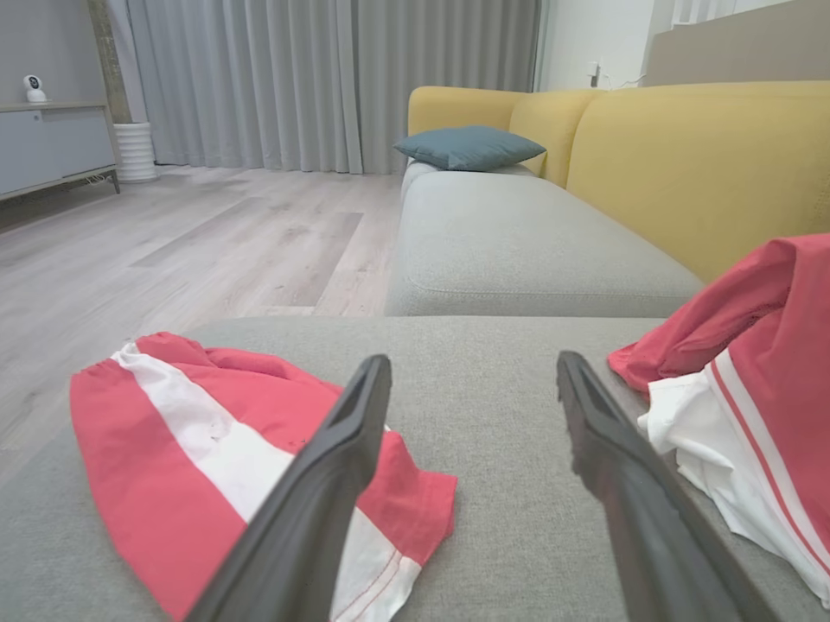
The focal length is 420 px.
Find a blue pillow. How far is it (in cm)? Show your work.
Location: (468, 146)
Opposite edges: (395, 148), (544, 148)
Apparent size = 544 - 395 = 149 px
Real size ≈ 63.6 cm
Distance = focal length · real size / apparent size = 420 · 63.6 / 149 = 179.3 cm
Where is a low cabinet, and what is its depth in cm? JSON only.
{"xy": [4, 155], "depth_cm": 166.8}
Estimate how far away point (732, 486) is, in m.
0.251
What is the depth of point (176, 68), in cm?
306.9
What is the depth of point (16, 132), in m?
1.718
